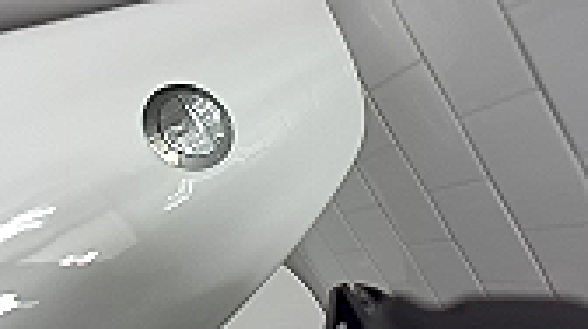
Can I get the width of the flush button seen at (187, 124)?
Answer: 0.055 m
